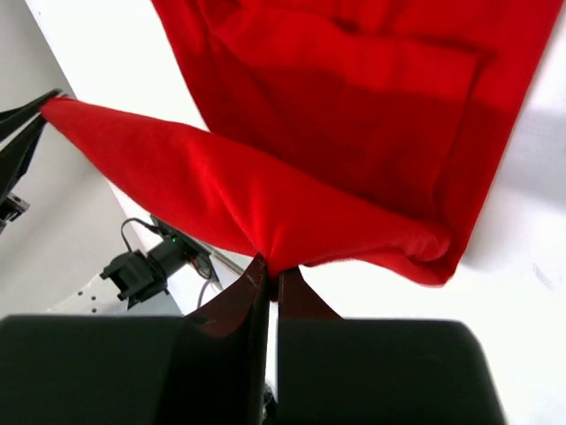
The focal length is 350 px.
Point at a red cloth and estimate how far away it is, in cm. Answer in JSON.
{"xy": [360, 117], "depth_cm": 22.1}
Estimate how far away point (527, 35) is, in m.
0.141
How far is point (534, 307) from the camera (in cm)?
21.5
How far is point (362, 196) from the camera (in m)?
0.252
